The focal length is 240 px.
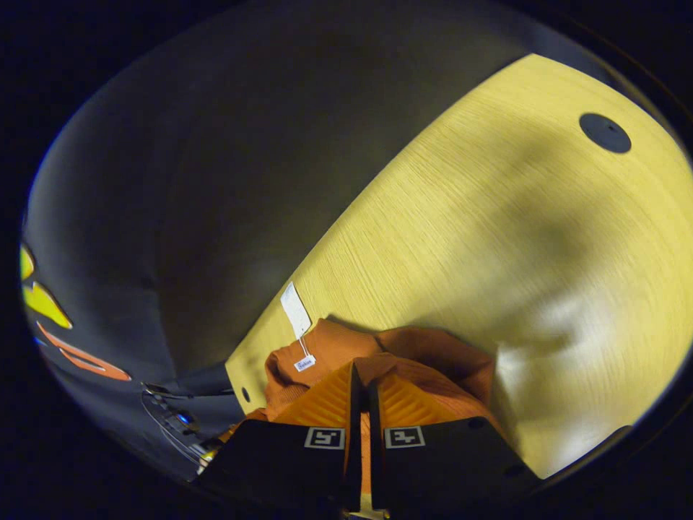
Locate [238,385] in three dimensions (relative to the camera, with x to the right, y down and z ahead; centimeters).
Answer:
(-35.2, 44.2, 57.2)

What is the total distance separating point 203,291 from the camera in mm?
265

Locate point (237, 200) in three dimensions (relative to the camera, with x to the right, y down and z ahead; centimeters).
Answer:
(-10.0, -6.1, 18.7)

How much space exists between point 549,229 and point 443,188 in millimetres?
120

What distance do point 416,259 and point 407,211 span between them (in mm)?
63

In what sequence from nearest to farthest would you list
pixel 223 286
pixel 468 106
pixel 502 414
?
pixel 502 414
pixel 468 106
pixel 223 286

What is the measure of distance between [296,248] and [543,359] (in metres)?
0.327

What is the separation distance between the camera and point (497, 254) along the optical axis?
0.173 metres

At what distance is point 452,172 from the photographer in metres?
0.212

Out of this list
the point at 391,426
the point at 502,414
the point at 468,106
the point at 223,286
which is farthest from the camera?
the point at 223,286

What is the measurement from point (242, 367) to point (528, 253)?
695 mm

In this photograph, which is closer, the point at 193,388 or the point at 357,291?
the point at 357,291

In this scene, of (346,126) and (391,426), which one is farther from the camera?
(346,126)

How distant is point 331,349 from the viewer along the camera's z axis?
265 millimetres

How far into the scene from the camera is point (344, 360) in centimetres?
24.9

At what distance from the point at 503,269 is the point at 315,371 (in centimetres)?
29.3

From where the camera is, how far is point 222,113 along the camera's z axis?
108mm

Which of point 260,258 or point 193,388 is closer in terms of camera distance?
point 260,258

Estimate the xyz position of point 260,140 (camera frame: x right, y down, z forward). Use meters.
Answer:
(-0.068, -0.104, 0.147)

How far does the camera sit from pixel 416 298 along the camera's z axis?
0.226 meters

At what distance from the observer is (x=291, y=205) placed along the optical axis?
238 mm

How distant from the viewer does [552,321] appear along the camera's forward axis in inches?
4.98

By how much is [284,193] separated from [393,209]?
12.6 centimetres
